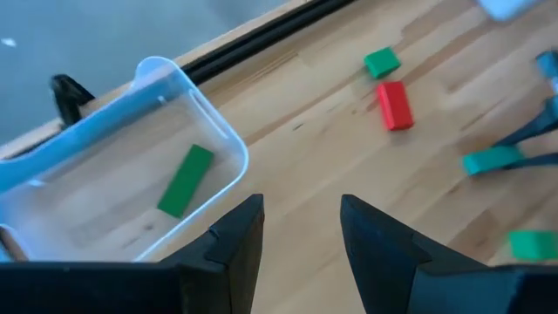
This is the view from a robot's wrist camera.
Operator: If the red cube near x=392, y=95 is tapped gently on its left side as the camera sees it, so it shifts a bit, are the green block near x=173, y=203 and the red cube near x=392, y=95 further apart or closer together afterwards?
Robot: Further apart.
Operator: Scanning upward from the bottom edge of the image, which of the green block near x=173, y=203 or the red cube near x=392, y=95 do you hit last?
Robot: The red cube.
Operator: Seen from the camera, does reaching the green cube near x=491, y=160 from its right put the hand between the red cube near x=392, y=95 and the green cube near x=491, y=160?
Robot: No.
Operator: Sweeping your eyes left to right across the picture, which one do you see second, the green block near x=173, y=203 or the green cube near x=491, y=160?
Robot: The green cube.
